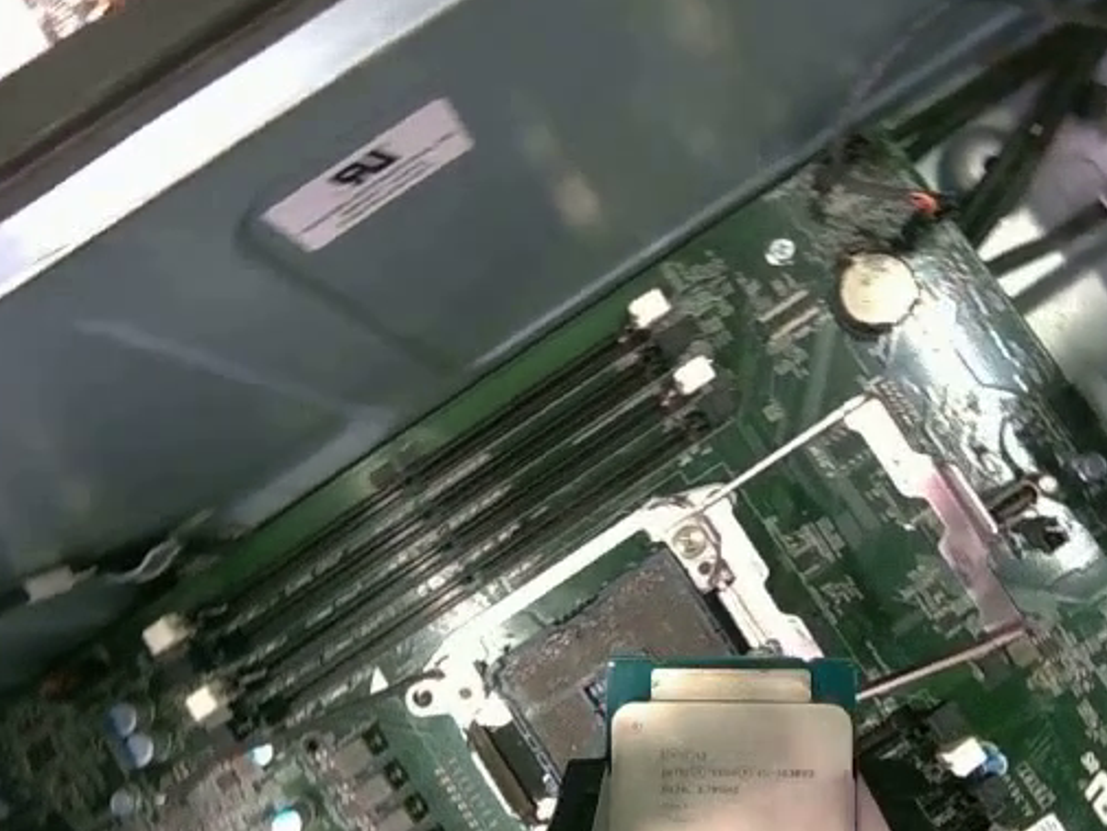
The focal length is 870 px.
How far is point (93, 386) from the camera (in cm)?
13.3
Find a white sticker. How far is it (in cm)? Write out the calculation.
Pixel: (430, 137)
Edges: (286, 235), (459, 119)
Size in pixels = sqrt((459 - 286)^2 + (235 - 119)^2) = 208 px
Physical size: about 3.1 cm
Distance = focal length * physical size / size in pixels = 870 * 3.1 / 208 = 13.0 cm
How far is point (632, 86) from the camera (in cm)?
14.8
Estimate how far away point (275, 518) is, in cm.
23.4
